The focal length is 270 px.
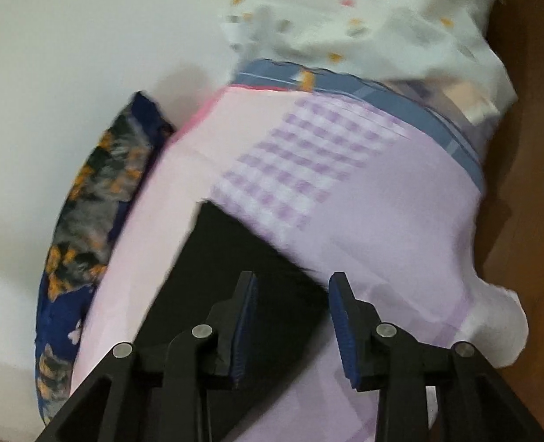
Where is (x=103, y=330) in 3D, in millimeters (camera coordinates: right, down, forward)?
(-314, 203, 401)

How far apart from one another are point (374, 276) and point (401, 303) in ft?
0.082

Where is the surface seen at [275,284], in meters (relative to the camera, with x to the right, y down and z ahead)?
(0.002, 0.045, 0.189)

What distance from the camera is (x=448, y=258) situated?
0.132 m

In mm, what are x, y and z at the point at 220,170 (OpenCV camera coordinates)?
(-61, -59, 315)

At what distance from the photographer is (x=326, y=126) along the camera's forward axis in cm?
27.6

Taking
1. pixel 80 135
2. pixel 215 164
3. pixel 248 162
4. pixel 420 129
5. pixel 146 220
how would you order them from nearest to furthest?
pixel 420 129
pixel 248 162
pixel 215 164
pixel 146 220
pixel 80 135

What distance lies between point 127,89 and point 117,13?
0.650ft

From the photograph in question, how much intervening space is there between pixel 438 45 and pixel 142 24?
596mm

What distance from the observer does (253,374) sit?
0.547ft

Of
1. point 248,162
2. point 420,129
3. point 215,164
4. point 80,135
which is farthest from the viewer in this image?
point 80,135

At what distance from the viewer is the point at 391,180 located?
18.9 cm

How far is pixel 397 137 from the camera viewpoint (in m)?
0.232

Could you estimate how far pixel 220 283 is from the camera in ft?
0.746

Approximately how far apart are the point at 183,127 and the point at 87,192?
0.769 ft

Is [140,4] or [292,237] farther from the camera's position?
[140,4]

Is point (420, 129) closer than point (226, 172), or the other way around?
point (420, 129)

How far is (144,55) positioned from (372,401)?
27.23 inches

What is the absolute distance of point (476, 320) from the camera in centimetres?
10.6

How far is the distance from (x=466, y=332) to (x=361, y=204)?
11.3 cm

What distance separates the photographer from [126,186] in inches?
18.26

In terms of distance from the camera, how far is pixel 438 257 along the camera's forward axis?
136 millimetres

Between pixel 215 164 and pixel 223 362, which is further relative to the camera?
pixel 215 164
